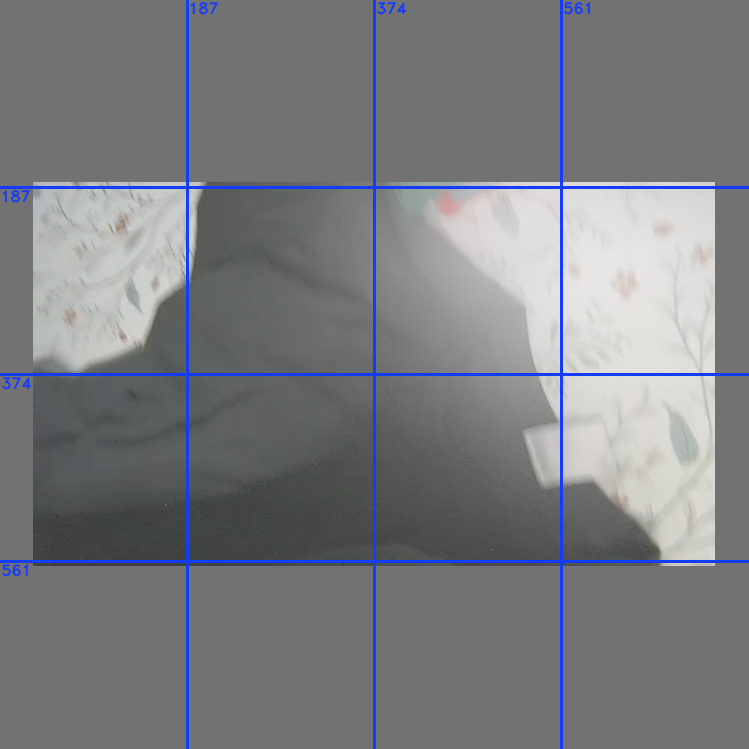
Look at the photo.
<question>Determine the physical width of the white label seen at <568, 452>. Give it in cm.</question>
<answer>4.7</answer>
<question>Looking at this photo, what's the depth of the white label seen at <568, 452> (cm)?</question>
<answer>29.0</answer>
